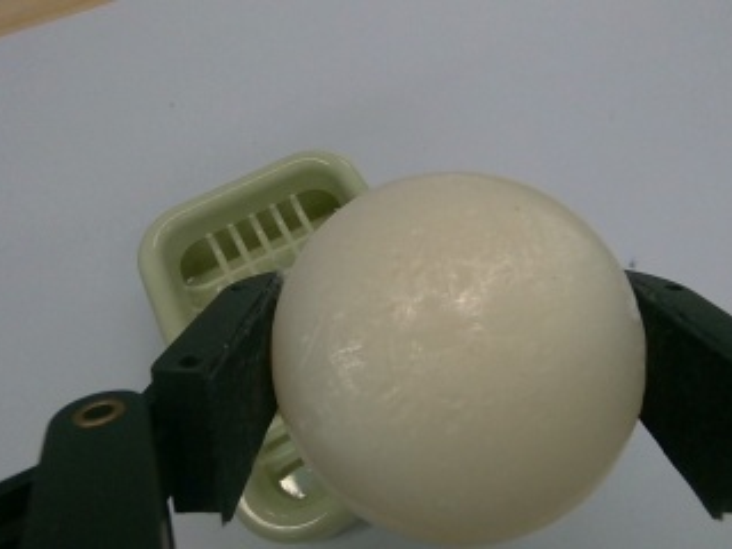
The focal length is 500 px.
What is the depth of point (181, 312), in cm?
16.0
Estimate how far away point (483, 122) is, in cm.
23.4
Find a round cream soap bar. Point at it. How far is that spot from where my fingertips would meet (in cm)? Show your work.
Where the fingertips would meet: pixel (438, 307), depth ≈ 11.4 cm
Round cream soap bar: pixel (458, 348), depth ≈ 7.2 cm
Ahead = object depth - fingertip depth = 7.2 - 11.4 = -4.2 cm
Right of the fingertips ≈ 0.0 cm
Down from the fingertips ≈ 0.3 cm
Distance = √(ahead² + right² + down²) = √((-4.2)² + 0.0² + 0.3²) = 4.2 cm
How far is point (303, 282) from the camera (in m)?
0.08
